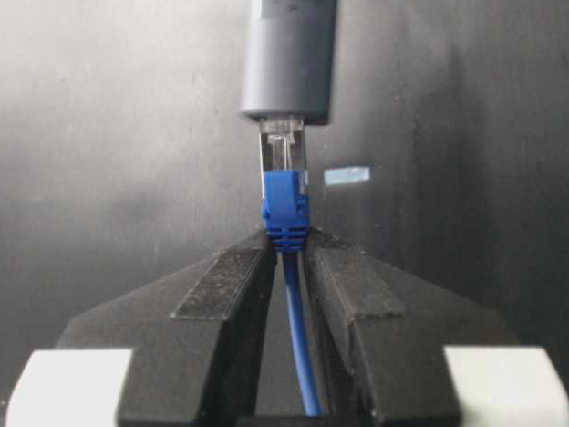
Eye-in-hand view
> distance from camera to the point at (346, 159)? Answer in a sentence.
I'd say 0.24 m.
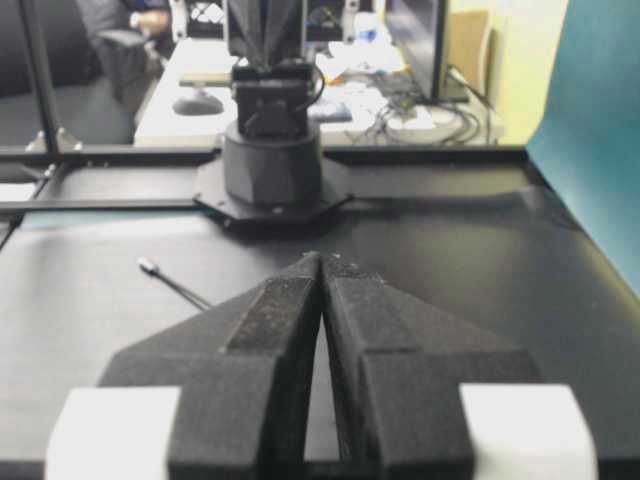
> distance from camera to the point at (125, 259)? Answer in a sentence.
I'd say 0.67 m.
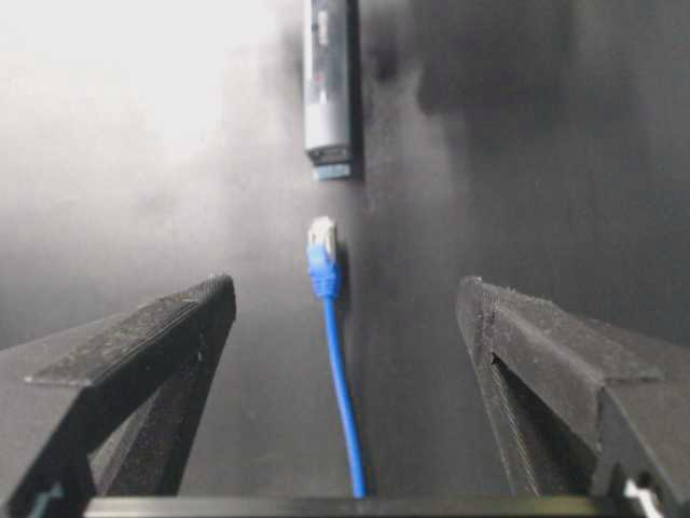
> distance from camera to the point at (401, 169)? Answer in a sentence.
I'd say 0.34 m.
